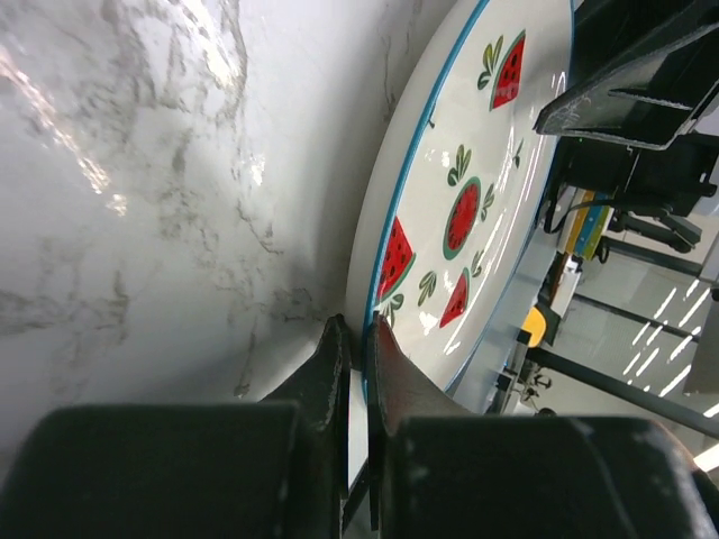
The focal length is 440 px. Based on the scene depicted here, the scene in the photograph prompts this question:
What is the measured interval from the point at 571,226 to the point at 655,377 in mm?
3692

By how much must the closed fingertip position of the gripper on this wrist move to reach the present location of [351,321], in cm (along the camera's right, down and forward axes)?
(-0.3, -0.3, -1.5)

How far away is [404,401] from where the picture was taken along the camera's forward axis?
0.078 meters

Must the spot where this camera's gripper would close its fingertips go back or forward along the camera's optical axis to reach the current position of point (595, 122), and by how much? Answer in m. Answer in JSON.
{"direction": "forward", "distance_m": 0.079}

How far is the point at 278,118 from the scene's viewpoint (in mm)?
100

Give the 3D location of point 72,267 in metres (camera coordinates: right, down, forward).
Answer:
(-0.048, -0.001, 0.071)

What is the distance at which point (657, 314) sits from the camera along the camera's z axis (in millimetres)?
4030

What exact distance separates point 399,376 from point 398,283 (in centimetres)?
8.7

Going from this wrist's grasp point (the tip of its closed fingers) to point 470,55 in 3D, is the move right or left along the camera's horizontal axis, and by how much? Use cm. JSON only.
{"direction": "right", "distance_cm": 3.9}

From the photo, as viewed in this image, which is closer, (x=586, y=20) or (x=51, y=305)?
(x=51, y=305)

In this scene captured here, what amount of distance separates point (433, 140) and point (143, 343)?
0.118 meters

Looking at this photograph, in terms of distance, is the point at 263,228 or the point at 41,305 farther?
the point at 263,228

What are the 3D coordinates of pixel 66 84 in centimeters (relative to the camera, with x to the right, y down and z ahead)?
(-4.2, -2.6, 6.1)

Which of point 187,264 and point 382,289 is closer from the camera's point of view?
point 187,264

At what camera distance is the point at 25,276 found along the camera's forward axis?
6.5 centimetres

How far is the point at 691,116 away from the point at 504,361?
66.9cm

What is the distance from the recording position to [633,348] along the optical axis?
3915 millimetres

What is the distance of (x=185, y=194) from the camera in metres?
0.085

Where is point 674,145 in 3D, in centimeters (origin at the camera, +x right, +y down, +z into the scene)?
(31.7, -12.9, 44.6)

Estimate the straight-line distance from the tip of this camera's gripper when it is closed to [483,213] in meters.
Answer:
0.128

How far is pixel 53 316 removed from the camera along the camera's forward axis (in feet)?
0.232

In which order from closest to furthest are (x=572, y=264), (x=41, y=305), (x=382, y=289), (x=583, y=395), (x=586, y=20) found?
(x=41, y=305) < (x=382, y=289) < (x=586, y=20) < (x=583, y=395) < (x=572, y=264)

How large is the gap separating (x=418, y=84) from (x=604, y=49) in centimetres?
18.7

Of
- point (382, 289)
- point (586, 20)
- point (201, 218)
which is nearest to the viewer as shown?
point (201, 218)

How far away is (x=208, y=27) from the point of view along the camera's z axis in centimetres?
7.7

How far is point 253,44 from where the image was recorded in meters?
0.086

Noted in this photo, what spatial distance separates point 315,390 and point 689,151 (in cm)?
50.9
